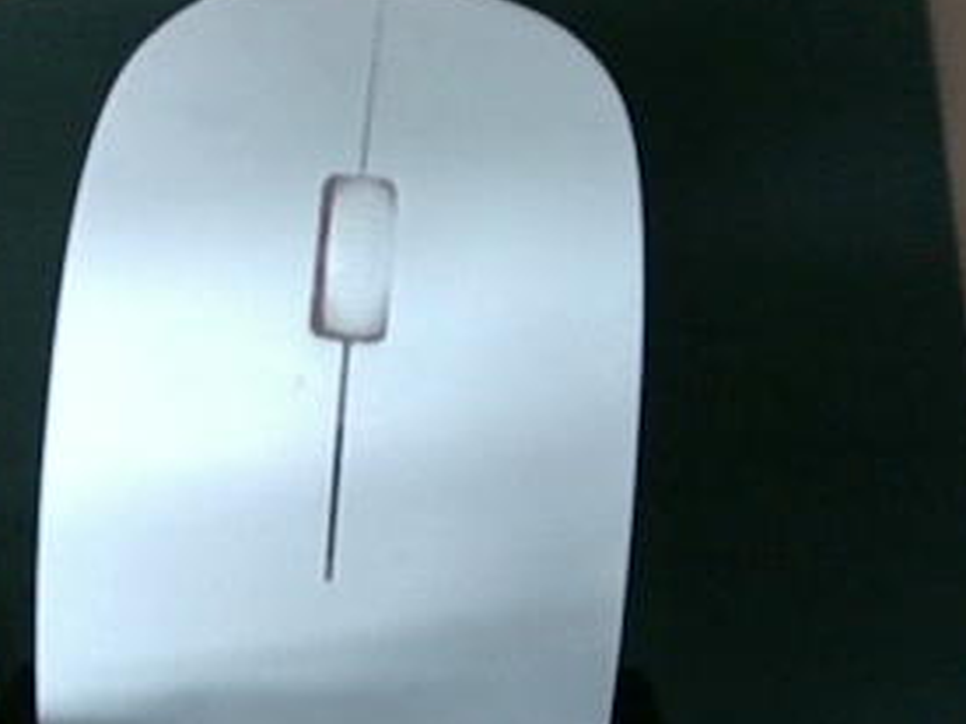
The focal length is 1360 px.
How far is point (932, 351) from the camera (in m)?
0.191
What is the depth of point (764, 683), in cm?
20.9
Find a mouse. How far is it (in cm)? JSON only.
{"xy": [334, 547], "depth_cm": 12.8}
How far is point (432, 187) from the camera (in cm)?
13.0
